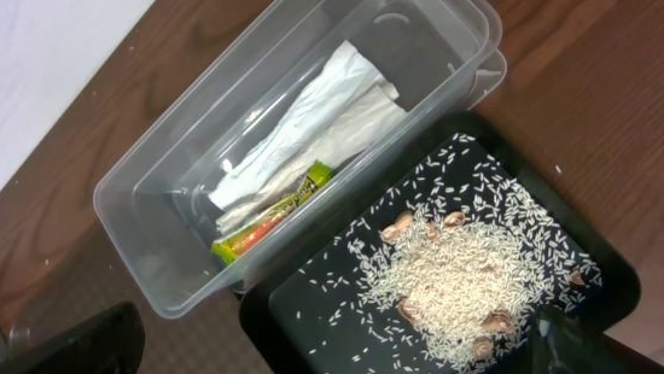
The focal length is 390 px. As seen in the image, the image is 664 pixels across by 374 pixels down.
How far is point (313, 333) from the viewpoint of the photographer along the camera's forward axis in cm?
36.4

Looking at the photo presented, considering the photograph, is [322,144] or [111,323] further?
[322,144]

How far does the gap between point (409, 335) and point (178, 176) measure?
261 mm

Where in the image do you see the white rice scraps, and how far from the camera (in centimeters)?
(455, 275), 32.8 centimeters

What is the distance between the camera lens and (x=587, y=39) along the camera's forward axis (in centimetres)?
31.0

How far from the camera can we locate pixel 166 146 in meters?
0.337

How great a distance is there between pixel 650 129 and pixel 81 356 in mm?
370

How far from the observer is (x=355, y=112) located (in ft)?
1.095

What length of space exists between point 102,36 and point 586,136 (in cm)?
49.1

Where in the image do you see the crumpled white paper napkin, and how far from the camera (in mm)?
[310, 112], 360 mm

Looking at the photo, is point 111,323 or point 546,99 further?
point 546,99

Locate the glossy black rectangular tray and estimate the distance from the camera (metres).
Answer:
(310, 366), 0.363 metres

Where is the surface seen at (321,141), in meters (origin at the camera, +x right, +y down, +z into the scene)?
(-0.009, -0.039, 0.344)

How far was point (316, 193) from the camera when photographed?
0.998 ft

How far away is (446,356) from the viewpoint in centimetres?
32.8

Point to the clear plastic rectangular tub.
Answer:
[431, 16]

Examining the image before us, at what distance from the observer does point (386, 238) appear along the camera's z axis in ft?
1.140

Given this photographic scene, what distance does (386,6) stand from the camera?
35.4cm

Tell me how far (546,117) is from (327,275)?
0.753 ft

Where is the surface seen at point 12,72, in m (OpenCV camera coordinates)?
(-0.329, -0.117, 0.400)

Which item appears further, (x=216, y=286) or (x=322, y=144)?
(x=322, y=144)
